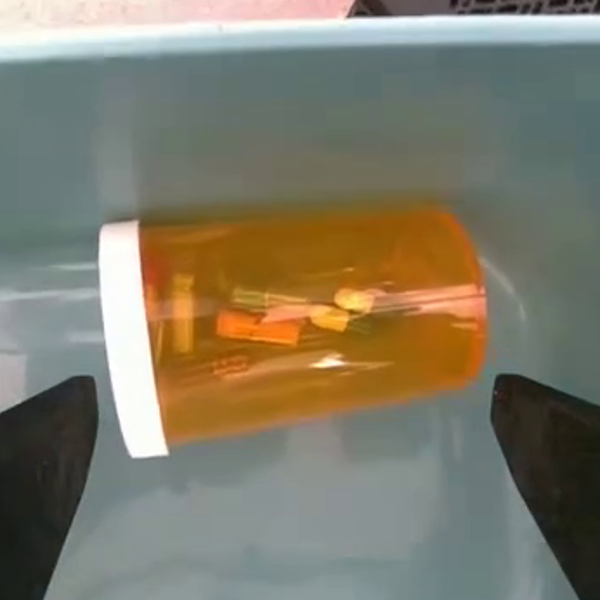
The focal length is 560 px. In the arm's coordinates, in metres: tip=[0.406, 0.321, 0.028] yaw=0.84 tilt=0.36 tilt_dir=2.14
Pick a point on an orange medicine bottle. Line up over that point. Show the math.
Orange medicine bottle: at (293, 326)
Spot straight below the gripper: (298, 403)
Gap right in the image ~ -0.003 m
Gap up in the image ~ 0.015 m
Image right, in the arm's axes = (cos(yaw), sin(yaw)) = (cos(0.84), sin(0.84)) = (0.667, 0.745)
Image up, in the arm's axes = (-sin(yaw), cos(yaw)) = (-0.745, 0.667)
Move = gap right * image right + gap up * image up = -0.003 * (0.667, 0.745) + 0.015 * (-0.745, 0.667) = (-0.013, 0.008) m
Target = tip + move = (0.406, 0.321) + (-0.013, 0.008) = (0.393, 0.329) m
Length of the move = sqrt((-0.013)**2 + 0.008**2) = 0.015 m
Lined up before moving (within 0.02 m)? 0.015 < 0.02, so yes
